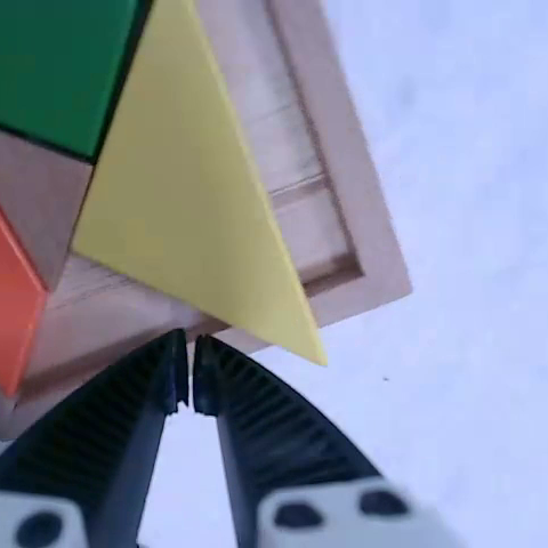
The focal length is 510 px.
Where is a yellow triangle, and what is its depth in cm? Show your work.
Position in the image: (177, 217)
Endpoints: (72, 246), (258, 175)
Apparent size = √((258 - 72)² + (246 - 175)²) = 199 px
Actual size ≈ 4.8 cm
Depth = focal length · actual size / apparent size = 510 · 4.8 / 199 = 12.3 cm
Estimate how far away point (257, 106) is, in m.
0.121
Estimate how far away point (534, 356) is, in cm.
14.1
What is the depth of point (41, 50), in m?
0.108
